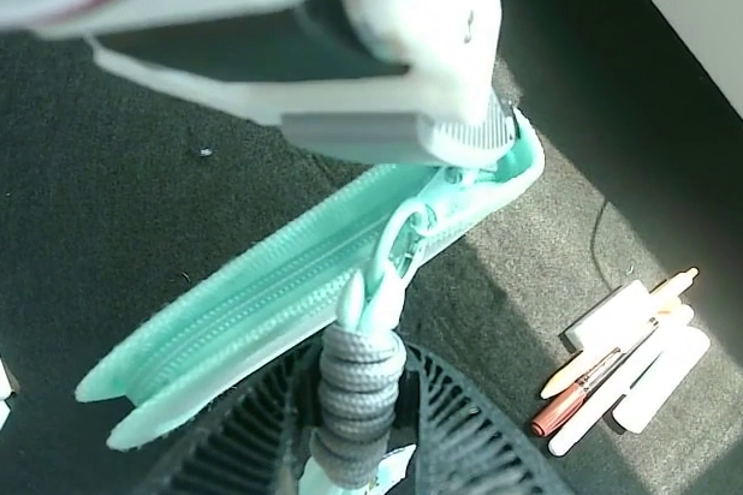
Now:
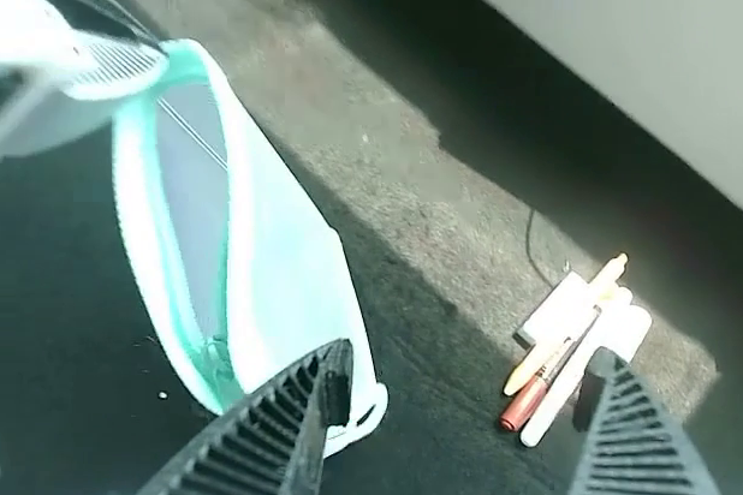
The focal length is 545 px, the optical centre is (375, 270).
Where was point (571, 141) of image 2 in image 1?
[663, 131]
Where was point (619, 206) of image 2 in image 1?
[700, 214]
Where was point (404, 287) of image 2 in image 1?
[455, 264]
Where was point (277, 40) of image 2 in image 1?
out of view
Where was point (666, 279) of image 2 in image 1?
[732, 303]
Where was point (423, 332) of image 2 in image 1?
[467, 315]
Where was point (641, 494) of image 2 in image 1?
on the gripper
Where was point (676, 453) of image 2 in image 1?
on the gripper
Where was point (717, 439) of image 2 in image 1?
out of view
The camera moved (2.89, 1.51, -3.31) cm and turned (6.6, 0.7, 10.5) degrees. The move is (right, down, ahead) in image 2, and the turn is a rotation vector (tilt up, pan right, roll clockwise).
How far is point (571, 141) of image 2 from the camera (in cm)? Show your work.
In image 1: (663, 131)
Lens distortion: small
With the camera's turn undone = (663, 131) rotated by (-6.6, -0.7, -10.5) degrees = (623, 149)
Disparity in x = 623 - 571 = 52 px
Pixels from centre = 623 - 375 = 248 px
Depth = (focal length · move right - pixels from centre · move ahead) / disparity = (545 · 2.89 - 248 · (-3.31)) / 52 = (1575.05 - (-820.88)) / 52 = 2395.93 / 52 = 46.1 cm
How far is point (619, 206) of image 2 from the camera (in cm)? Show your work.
In image 1: (700, 214)
Lens distortion: small
With the camera's turn undone = (700, 214) rotated by (-6.6, -0.7, -10.5) degrees = (678, 220)
Disparity in x = 678 - 619 = 59 px
Pixels from centre = 678 - 375 = 303 px
Depth = (focal length · move right - pixels from centre · move ahead) / disparity = (545 · 2.89 - 303 · (-3.31)) / 59 = (1575.05 - (-1002.93)) / 59 = 2577.98 / 59 = 43.7 cm
